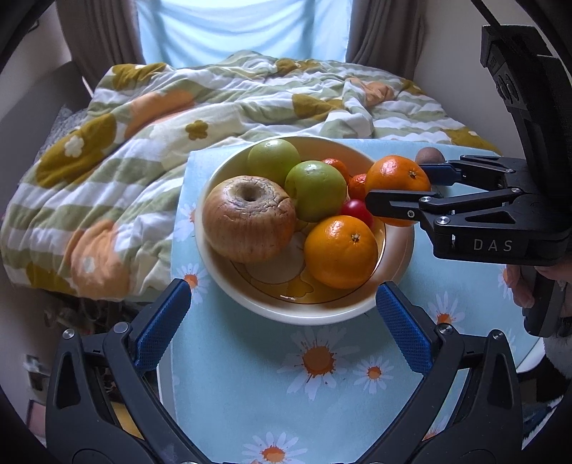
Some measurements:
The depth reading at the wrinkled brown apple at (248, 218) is 5.6 inches.
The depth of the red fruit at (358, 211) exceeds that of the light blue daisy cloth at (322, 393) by 2.3 inches.
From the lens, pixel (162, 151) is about 20.3 inches away.
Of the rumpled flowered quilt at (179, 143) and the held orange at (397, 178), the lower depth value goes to the held orange.
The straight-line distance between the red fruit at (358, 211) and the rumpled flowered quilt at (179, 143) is 21.0 inches.
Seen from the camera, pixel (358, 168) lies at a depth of 9.4 inches.
